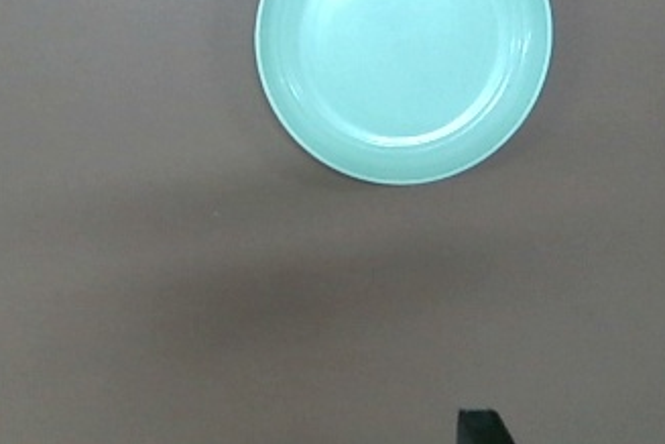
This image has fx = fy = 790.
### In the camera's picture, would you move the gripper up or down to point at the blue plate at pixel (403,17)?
Up.

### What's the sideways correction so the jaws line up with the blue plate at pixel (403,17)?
9.6 centimeters to the right.

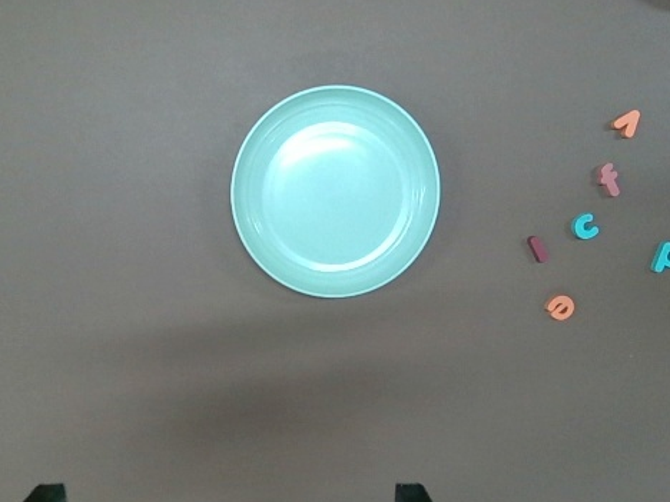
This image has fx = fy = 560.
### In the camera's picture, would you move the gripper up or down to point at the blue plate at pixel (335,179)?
Up.

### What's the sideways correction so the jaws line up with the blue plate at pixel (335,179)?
7.5 centimeters to the right.

